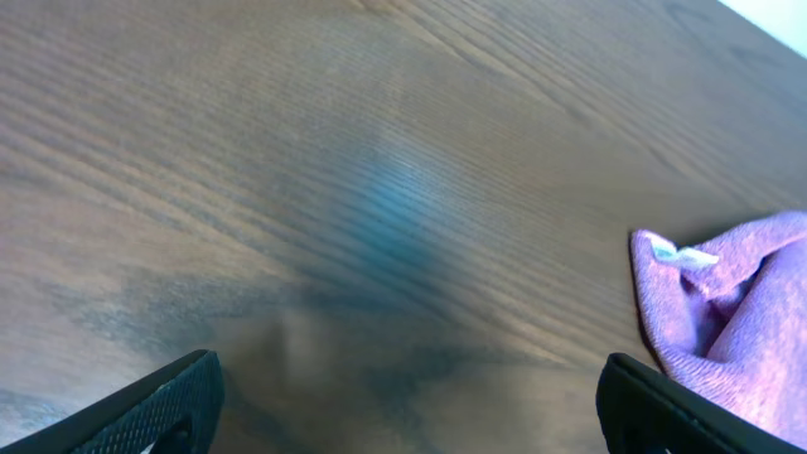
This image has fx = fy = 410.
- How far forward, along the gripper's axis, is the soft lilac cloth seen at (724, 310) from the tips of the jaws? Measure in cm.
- 14 cm
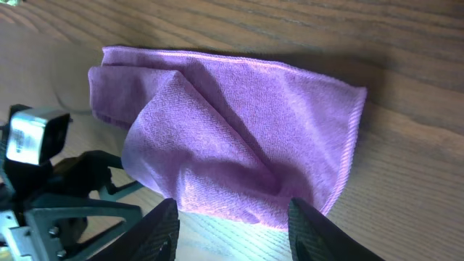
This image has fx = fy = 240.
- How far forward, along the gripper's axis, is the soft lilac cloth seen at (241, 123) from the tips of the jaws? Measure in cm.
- 13 cm
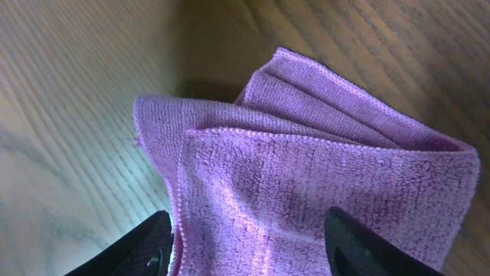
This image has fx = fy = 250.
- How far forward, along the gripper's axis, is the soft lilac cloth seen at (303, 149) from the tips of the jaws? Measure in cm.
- 5 cm
